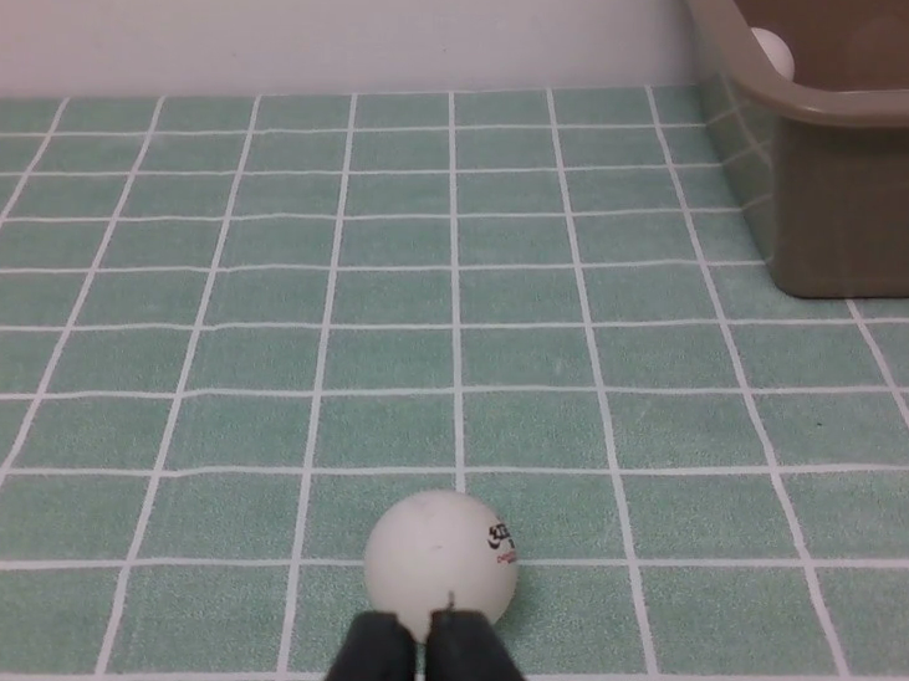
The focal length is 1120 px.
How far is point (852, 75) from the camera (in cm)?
50.8
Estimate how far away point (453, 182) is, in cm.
46.9
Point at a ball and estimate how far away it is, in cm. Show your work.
Location: (442, 547)
Edges: (366, 582), (513, 540)
Size in the image = sqrt((513 - 366)**2 + (582 - 540)**2) = 153 px
True size ~ 3.8 cm
Depth = focal length * true size / size in the image = 1120 * 3.8 / 153 = 27.8 cm
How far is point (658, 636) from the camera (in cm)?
28.3
